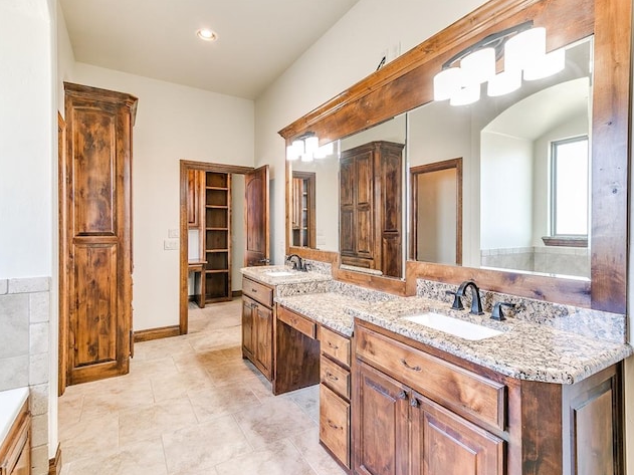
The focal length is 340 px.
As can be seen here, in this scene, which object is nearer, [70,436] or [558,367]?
[558,367]

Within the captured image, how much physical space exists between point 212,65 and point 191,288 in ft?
12.4

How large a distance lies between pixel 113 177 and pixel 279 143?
1810 mm

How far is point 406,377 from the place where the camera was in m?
1.39

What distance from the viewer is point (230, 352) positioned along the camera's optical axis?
3.62 metres

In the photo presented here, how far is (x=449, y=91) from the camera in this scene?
5.96 ft

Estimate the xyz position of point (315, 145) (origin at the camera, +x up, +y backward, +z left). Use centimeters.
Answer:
(87, -314, 1)

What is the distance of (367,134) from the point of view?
100.0 inches

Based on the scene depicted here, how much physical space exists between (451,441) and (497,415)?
0.26m

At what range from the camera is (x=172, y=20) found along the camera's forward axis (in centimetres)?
294

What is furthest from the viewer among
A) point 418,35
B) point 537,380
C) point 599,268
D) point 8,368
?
point 418,35

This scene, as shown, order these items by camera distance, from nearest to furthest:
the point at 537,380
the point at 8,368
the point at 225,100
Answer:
the point at 537,380 → the point at 8,368 → the point at 225,100

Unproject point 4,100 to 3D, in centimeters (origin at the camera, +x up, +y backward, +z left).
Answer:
(66, -162, 151)

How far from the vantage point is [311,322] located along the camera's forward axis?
218cm

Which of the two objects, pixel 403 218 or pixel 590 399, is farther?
pixel 403 218

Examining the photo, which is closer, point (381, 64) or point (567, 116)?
point (567, 116)

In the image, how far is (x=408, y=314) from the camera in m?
1.67

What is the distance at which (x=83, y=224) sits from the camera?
2938mm

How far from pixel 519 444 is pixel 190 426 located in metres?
2.06

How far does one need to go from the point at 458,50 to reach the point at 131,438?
304 centimetres

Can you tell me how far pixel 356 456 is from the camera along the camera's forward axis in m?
1.72

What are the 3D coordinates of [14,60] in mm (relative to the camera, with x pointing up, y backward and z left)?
(859, -1632, 1470)

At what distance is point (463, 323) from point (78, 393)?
3.03 metres
